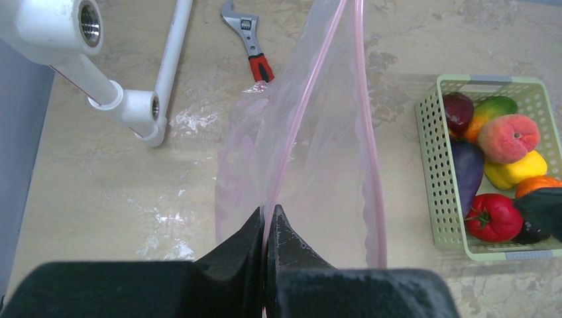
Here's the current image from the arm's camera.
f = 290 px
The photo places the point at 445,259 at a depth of forty-nine centimetres.
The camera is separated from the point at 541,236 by forty-five centimetres.
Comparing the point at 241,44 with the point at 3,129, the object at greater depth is the point at 241,44.
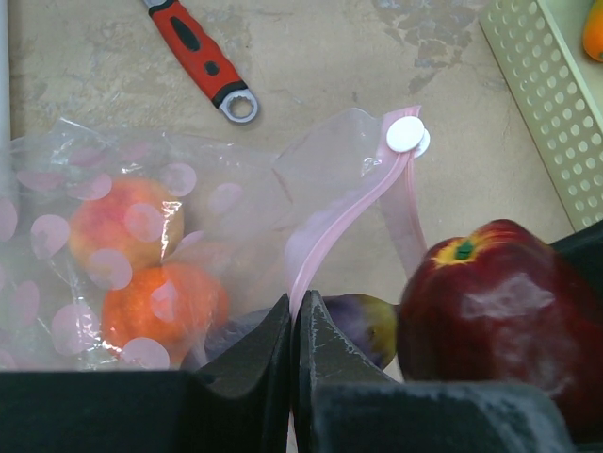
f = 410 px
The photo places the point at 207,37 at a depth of thirty-six centimetres.
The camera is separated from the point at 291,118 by thirty-seven centimetres.
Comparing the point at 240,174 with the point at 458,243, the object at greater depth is the point at 240,174.
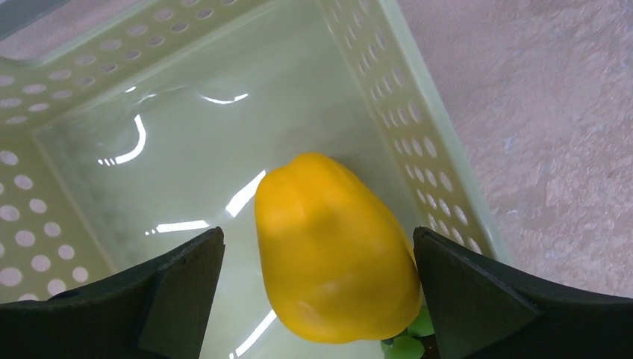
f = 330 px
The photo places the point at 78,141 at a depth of nineteen centimetres.
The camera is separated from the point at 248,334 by twenty-one centimetres.
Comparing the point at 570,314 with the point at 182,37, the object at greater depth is the point at 182,37.
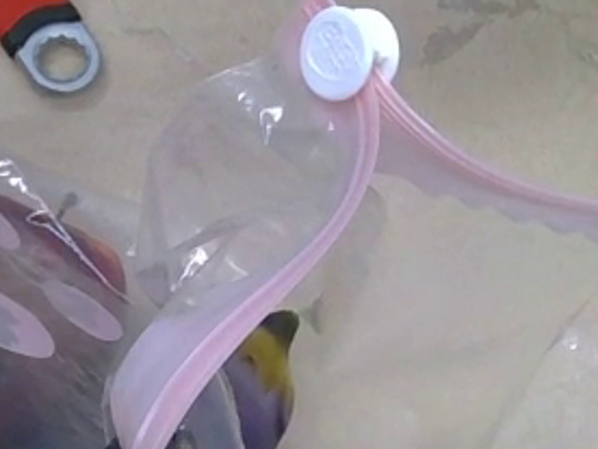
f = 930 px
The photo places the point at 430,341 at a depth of thirty-eight centimetres.
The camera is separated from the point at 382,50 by sixteen centimetres.
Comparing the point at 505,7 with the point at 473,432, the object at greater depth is the point at 505,7.
